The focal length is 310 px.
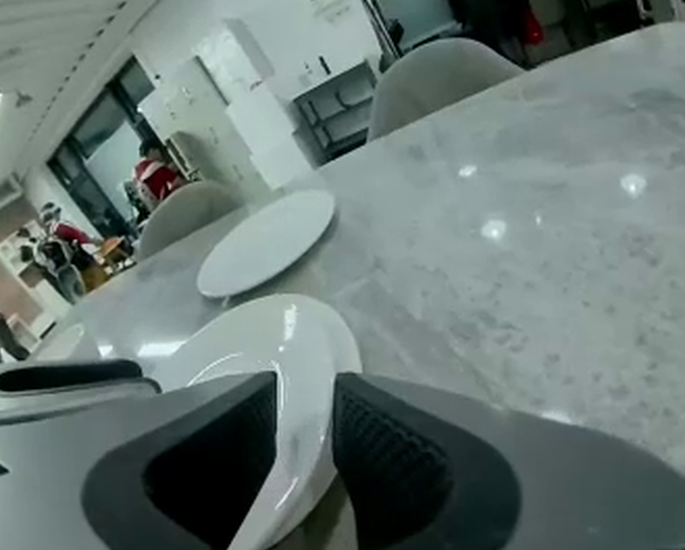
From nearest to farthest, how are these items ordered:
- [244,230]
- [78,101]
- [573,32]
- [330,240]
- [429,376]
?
1. [429,376]
2. [330,240]
3. [244,230]
4. [573,32]
5. [78,101]

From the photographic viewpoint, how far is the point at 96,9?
1.78 m

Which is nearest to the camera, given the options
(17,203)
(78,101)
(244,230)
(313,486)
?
(313,486)

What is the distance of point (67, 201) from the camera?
12.251 ft

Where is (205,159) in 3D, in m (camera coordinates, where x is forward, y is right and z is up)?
(2.781, -1.365, 1.129)

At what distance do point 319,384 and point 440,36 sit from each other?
3.11m

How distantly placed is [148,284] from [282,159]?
247.5cm

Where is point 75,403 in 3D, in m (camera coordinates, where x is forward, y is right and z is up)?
(0.114, -0.120, -0.065)

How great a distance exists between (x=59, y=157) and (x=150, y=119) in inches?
102.31

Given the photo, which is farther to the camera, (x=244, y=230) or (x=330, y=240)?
(x=244, y=230)

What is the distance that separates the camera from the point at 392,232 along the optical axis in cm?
21.7

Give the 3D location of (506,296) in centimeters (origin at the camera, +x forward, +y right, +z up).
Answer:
(13.7, 7.4, -1.1)

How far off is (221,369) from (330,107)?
289.1 centimetres

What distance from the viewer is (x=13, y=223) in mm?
3409

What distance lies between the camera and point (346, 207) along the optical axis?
28.0cm

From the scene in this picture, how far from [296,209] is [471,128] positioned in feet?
0.65

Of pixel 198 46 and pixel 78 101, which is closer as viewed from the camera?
pixel 198 46

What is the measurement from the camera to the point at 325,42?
7.476ft

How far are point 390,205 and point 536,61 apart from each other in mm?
3332

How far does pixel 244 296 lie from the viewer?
24.8 cm

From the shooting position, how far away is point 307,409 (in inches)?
5.44

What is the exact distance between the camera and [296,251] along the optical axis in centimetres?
25.5
